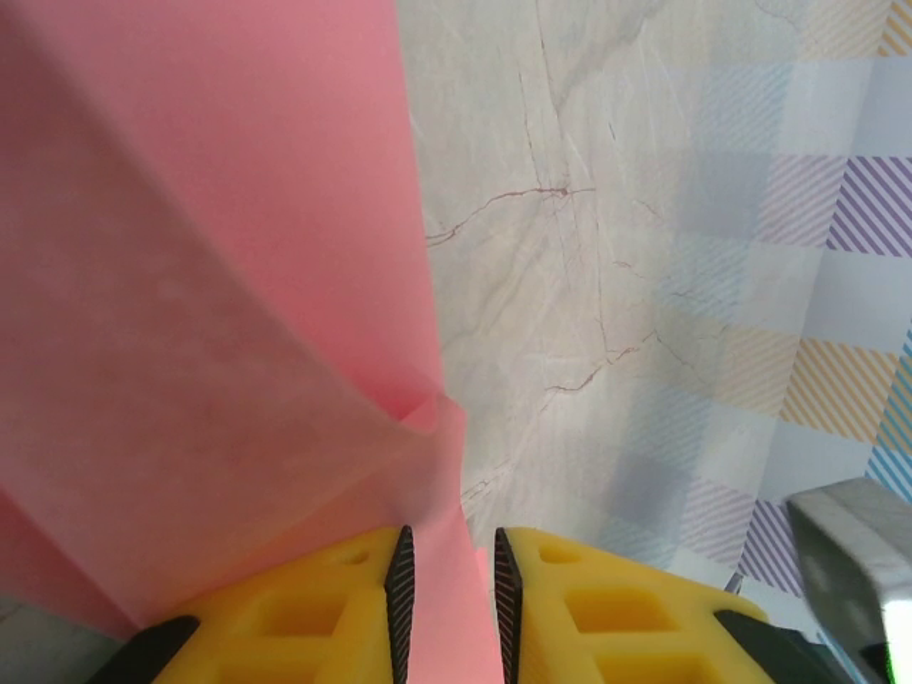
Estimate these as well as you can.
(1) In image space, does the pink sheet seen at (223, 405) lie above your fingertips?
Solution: yes
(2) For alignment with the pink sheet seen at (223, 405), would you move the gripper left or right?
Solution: left
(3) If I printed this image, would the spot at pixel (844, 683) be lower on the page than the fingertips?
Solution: yes
